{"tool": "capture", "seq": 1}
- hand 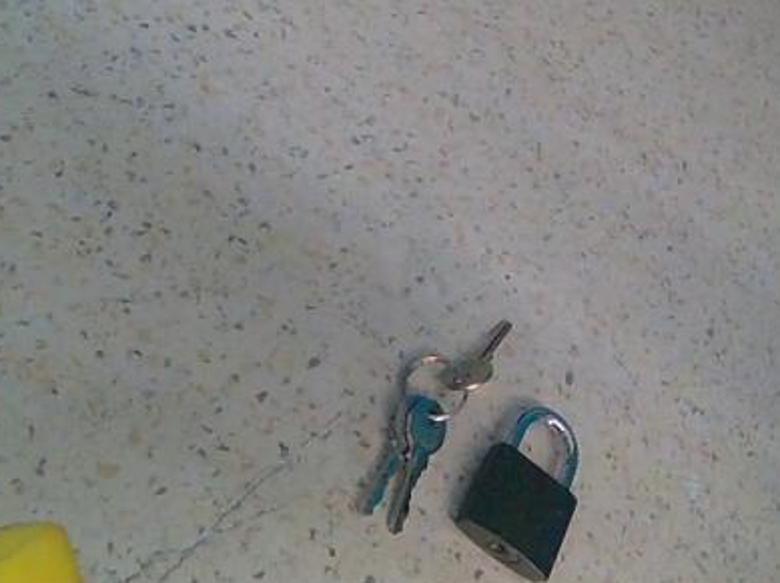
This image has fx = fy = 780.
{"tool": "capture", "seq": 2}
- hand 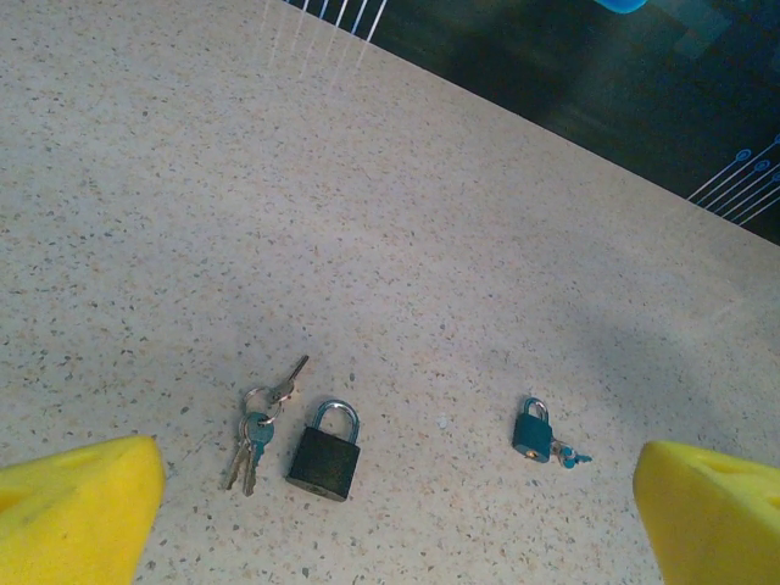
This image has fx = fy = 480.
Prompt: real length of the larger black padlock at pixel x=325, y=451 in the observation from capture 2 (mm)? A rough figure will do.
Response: 53 mm.

